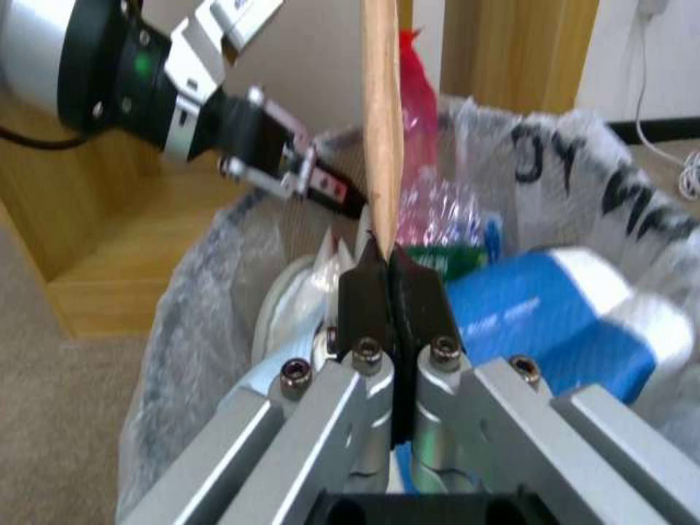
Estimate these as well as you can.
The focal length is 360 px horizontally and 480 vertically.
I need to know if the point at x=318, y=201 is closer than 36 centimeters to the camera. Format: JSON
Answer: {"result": true}
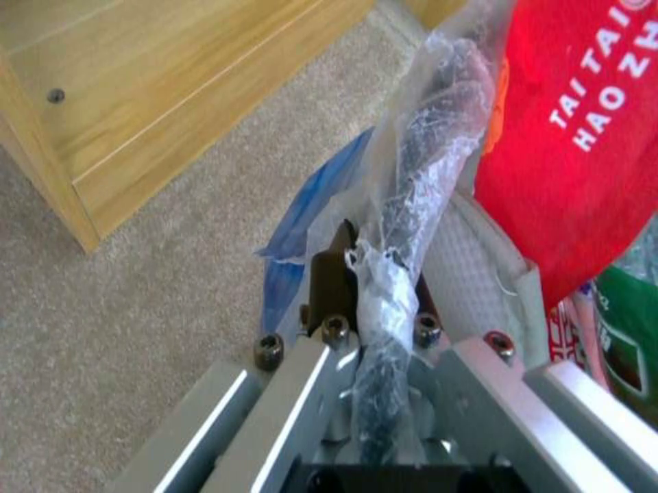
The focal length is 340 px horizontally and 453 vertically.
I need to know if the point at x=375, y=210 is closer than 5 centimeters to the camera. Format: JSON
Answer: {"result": false}
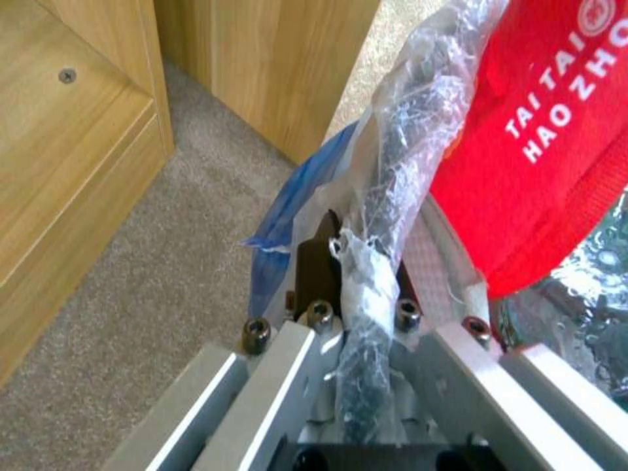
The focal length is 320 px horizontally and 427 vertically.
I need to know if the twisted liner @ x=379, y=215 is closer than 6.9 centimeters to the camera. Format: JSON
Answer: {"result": false}
